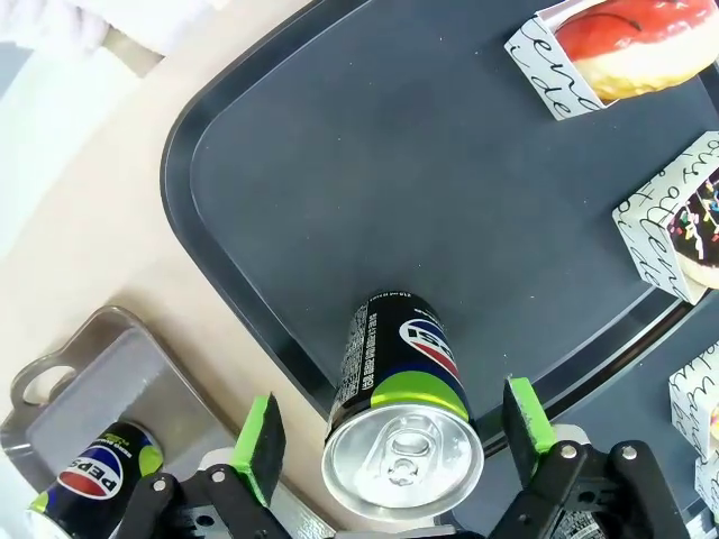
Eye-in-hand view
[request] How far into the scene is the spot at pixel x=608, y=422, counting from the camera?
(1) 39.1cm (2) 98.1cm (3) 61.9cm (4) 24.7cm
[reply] 4
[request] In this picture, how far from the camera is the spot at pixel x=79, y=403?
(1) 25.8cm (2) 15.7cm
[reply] 1
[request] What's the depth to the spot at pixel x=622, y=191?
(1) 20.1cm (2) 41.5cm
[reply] 1
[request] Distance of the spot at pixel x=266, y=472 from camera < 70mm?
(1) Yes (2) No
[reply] 2
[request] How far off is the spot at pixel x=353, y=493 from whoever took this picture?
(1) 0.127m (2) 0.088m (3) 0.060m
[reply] 1
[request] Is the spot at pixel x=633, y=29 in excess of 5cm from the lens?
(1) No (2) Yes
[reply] 2
